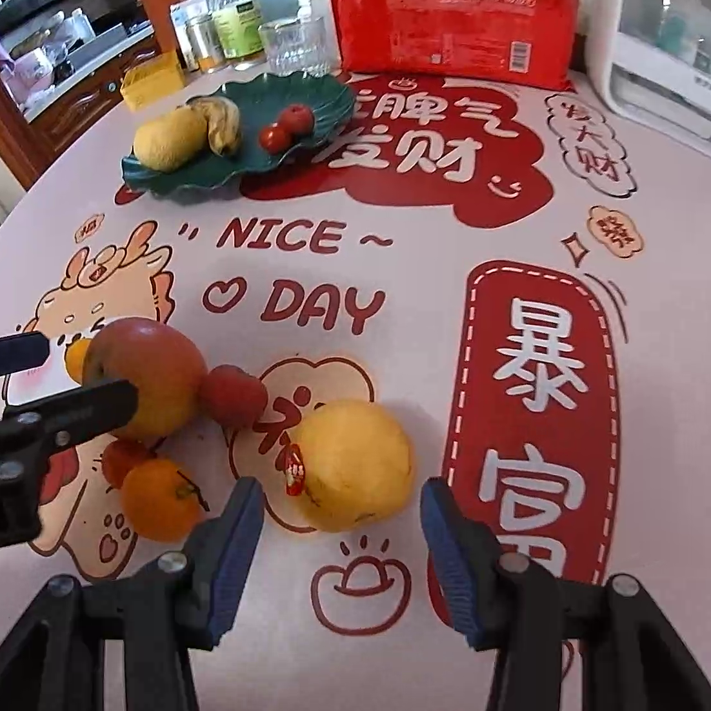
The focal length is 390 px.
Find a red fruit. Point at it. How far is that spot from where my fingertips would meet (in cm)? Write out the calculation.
Where the fingertips would meet: pixel (344, 492), depth ≈ 12.9 cm
Red fruit: pixel (234, 397), depth ≈ 18.0 cm
Forward = object depth - fingertip depth = 18.0 - 12.9 = 5.1 cm
Right of the fingertips ≈ -5.1 cm
Down from the fingertips ≈ -3.0 cm
Total distance = √(forward² + right² + down²) = √(5.1² + (-5.1)² + (-3.0)²) = 7.8 cm
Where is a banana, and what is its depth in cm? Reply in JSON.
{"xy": [219, 112], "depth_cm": 29.6}
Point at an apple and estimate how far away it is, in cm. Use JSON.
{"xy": [144, 351], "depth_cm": 16.8}
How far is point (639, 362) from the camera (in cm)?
18.7
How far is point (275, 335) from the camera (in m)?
0.225
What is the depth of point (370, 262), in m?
0.239
